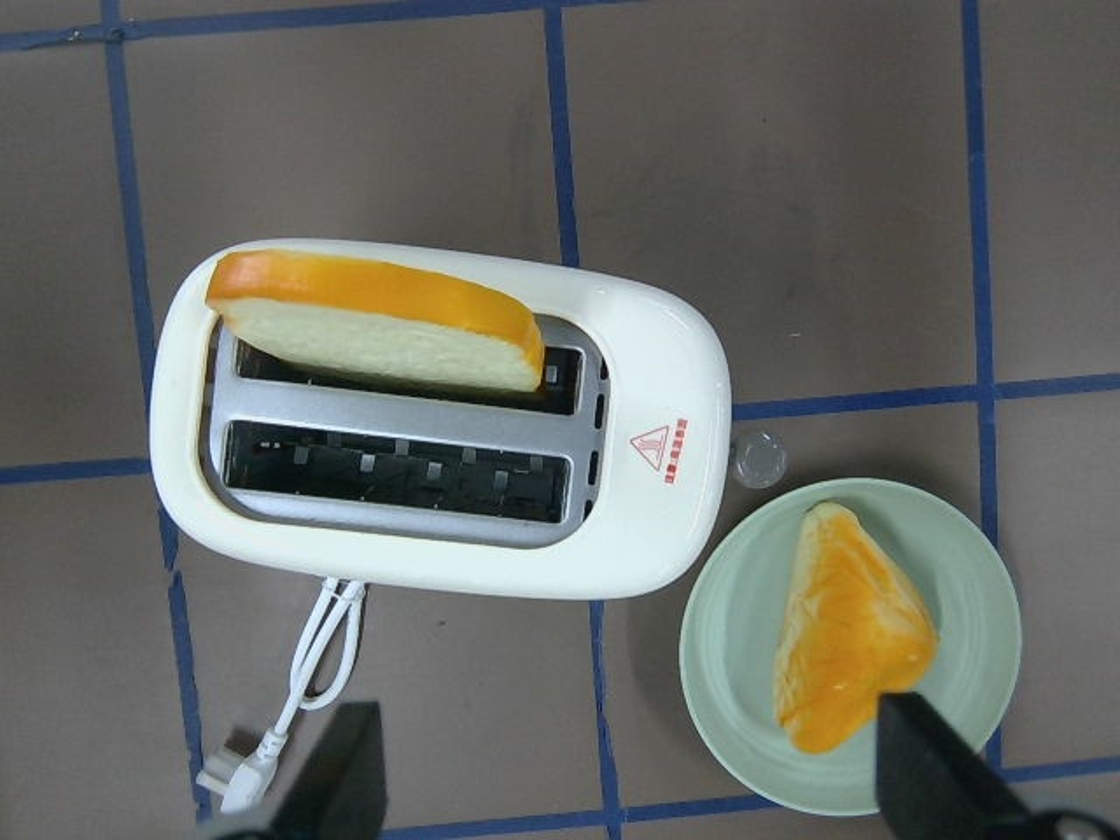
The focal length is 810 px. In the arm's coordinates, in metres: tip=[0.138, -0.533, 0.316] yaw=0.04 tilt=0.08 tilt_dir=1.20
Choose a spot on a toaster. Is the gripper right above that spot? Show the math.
Toaster: pixel (578, 489)
Going straight down, the gripper lands at: (583, 558)
Error right in the image ≈ -0.001 m
Error up in the image ≈ 0.026 m
Image right, in the arm's axes = (cos(yaw), sin(yaw)) = (cos(0.04), sin(0.04)) = (0.999, 0.040)
Image up, in the arm's axes = (-sin(yaw), cos(yaw)) = (-0.040, 0.999)
Move = error right * image right + error up * image up = -0.001 * (0.999, 0.040) + 0.026 * (-0.040, 0.999) = (-0.002, 0.026) m
Target = tip + move = (0.138, -0.533) + (-0.002, 0.026) = (0.136, -0.507) m
Distance to move = sqrt((-0.002)^2 + 0.026^2) = 0.026 m
Lined up (within 0.02 m)? 0.026 >= 0.02, so no
